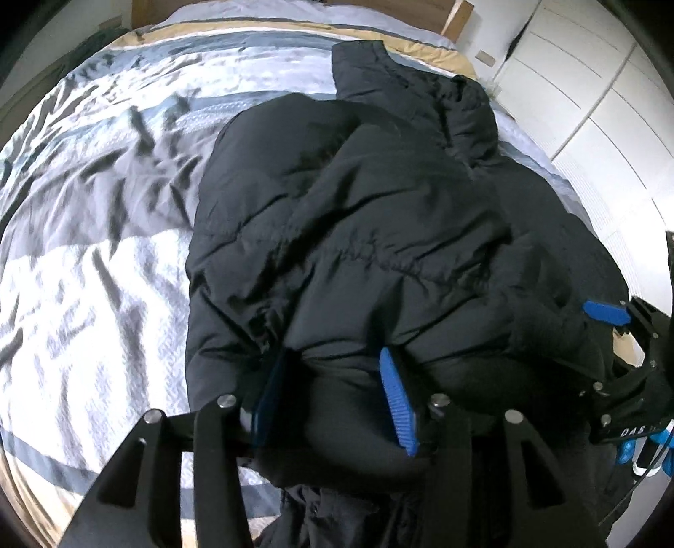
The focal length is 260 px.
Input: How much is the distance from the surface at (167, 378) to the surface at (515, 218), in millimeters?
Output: 360
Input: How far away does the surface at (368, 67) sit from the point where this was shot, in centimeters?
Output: 25.0
